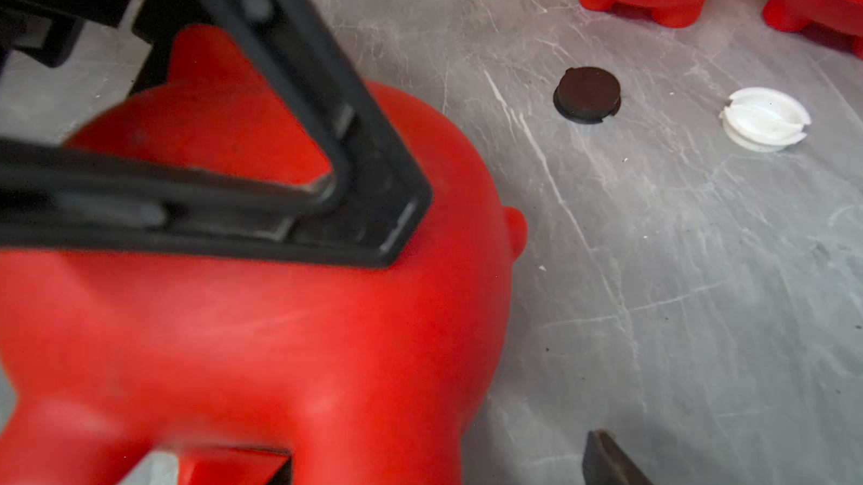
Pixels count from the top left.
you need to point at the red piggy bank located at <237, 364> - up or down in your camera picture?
It's up.

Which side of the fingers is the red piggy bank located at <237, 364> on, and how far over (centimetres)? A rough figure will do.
Something like 4 centimetres left.

